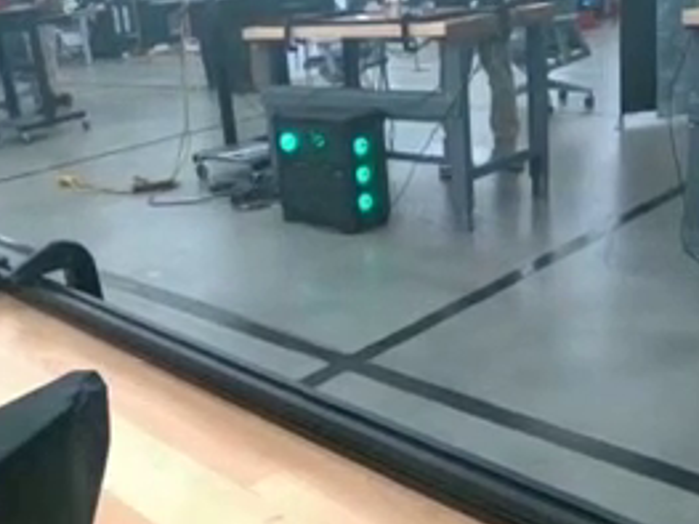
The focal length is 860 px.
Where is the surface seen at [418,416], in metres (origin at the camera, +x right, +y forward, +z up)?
(0.167, 2.090, -0.376)

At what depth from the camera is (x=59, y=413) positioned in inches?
3.58

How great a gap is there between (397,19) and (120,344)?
2.714 m

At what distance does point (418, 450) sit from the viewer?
42.0cm

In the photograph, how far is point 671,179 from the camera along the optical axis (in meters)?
3.780

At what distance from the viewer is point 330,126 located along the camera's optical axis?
11.170 ft

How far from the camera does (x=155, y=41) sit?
511.6cm

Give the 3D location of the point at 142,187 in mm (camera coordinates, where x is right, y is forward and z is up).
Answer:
(-1050, 4358, 374)

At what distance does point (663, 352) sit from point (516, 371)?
395mm

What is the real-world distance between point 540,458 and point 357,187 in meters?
1.768

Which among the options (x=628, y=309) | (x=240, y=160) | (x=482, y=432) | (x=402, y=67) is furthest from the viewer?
(x=240, y=160)

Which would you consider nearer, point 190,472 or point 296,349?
point 190,472

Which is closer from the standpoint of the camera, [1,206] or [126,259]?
[126,259]

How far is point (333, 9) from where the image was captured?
11.578ft

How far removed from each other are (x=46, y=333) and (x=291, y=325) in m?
2.011

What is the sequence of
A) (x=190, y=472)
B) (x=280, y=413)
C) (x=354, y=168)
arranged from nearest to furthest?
(x=190, y=472) → (x=280, y=413) → (x=354, y=168)

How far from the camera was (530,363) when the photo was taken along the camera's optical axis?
7.542 feet

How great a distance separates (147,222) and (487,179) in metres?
1.563

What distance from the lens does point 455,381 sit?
2.239 meters

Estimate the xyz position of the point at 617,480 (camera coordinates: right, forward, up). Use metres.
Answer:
(0.555, 1.769, -0.452)

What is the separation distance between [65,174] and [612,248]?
3007 mm

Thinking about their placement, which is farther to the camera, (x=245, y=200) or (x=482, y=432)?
(x=245, y=200)

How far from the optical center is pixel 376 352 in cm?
243.4
